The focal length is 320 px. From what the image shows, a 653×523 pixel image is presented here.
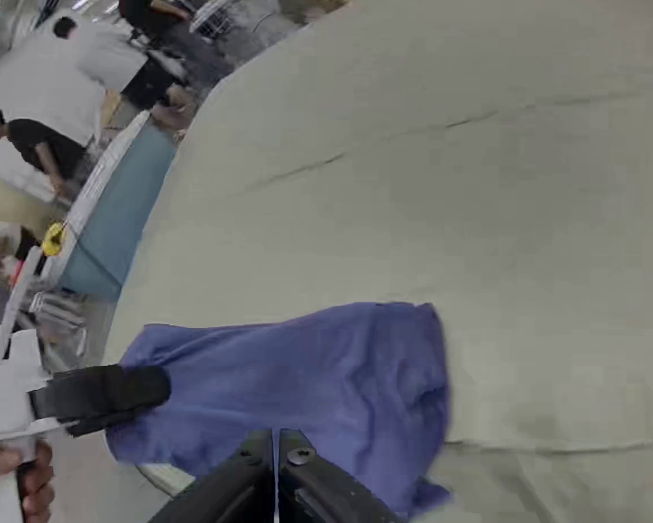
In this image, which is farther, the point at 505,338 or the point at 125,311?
the point at 125,311

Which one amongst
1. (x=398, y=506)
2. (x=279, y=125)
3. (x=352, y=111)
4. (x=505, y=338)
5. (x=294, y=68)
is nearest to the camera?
(x=398, y=506)

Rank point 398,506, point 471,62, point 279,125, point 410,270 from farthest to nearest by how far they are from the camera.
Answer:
1. point 279,125
2. point 471,62
3. point 410,270
4. point 398,506

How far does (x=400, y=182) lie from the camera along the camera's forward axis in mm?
354

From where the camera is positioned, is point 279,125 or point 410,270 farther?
point 279,125

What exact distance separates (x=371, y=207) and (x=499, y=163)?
0.148 meters

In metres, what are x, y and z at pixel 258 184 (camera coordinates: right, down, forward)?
(-0.109, -0.128, 0.516)

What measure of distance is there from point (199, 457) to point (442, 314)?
0.239 m

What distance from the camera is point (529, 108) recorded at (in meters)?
0.297

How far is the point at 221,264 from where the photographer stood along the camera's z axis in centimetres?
47.3

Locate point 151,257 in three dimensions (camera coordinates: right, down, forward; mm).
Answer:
(-387, -16, 647)

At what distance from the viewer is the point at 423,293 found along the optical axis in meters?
0.282

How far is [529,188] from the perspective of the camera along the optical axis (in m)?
0.264

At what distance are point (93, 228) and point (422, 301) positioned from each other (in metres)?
0.785

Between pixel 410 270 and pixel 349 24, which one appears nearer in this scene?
pixel 410 270

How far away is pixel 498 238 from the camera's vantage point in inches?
10.40

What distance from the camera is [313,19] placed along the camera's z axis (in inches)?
65.70

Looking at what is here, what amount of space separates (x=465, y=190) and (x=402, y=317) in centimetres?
14.7

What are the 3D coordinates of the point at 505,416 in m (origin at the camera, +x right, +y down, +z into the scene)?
(0.135, 0.107, 0.196)

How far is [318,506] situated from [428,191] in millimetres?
316

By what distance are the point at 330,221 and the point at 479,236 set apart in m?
0.174

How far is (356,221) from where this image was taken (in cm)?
36.3

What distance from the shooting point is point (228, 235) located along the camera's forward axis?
498 millimetres
